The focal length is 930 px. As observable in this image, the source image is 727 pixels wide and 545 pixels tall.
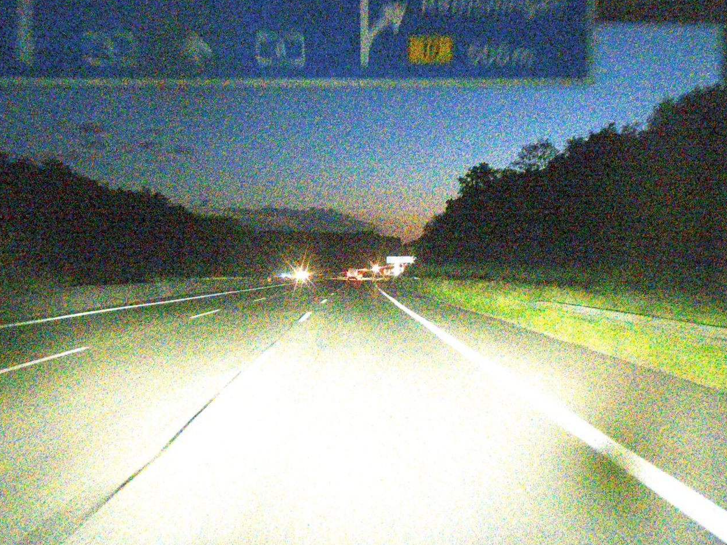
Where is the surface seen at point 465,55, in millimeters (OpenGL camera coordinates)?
(2274, 4622, -20791)

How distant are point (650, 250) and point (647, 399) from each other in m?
20.1

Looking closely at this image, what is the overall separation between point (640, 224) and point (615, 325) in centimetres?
1278

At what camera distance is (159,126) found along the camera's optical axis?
21.0m

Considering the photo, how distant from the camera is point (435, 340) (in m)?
21.7

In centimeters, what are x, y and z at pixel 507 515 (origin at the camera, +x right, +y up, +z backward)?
(93, -149, -599)

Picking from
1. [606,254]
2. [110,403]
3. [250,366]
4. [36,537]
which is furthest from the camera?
[606,254]

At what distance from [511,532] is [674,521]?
1.13m

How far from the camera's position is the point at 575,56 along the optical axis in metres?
20.8

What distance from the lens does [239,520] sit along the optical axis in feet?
18.8

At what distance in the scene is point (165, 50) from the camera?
2072cm

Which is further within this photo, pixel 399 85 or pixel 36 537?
pixel 399 85

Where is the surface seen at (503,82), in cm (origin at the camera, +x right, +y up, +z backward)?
(313, 407, -2086)

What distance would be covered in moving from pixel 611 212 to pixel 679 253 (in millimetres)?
7236

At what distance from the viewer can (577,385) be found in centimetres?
1314

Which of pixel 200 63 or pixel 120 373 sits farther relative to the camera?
pixel 200 63

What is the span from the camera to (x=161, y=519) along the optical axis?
5.73m

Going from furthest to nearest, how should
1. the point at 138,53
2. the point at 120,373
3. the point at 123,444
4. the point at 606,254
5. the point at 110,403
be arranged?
the point at 606,254 → the point at 138,53 → the point at 120,373 → the point at 110,403 → the point at 123,444

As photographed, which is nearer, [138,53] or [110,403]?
[110,403]

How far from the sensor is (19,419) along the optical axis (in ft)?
30.7

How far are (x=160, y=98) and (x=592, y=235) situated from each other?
69.8 ft

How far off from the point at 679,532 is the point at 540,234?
44886mm

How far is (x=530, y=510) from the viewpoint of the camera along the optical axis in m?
6.09
